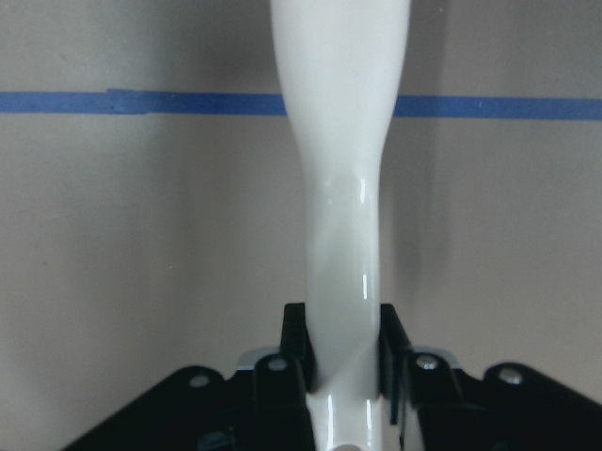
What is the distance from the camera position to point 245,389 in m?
0.102

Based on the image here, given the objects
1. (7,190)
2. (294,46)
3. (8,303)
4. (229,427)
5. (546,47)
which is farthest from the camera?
(8,303)

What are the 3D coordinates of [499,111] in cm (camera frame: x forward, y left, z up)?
(20.5, -8.9, 5.3)

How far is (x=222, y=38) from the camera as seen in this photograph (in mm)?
195

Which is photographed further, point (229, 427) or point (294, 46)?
point (294, 46)

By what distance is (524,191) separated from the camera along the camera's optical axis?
22.1cm

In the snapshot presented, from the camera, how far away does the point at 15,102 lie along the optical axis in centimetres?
20.7

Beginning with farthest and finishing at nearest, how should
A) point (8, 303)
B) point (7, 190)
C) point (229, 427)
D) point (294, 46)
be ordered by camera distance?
point (8, 303) > point (7, 190) > point (294, 46) > point (229, 427)

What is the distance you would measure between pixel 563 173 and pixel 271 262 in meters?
0.155

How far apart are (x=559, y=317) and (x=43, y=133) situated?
0.290 metres

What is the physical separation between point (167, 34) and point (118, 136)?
5.4cm

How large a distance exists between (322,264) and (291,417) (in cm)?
5.5

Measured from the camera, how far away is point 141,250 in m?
0.237

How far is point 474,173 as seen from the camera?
217mm

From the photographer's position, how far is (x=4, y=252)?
0.238m

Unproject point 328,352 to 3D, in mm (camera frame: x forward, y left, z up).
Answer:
(135, -6, -40)

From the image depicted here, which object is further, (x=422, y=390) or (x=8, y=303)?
(x=8, y=303)

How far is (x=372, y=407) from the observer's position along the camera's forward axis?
0.137 metres

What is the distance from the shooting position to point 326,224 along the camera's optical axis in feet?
0.444

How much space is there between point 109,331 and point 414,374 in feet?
0.695

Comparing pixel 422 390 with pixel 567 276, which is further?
pixel 567 276

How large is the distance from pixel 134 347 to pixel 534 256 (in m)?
0.233

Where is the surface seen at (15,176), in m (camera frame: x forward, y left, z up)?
(0.221, 0.148, 0.024)
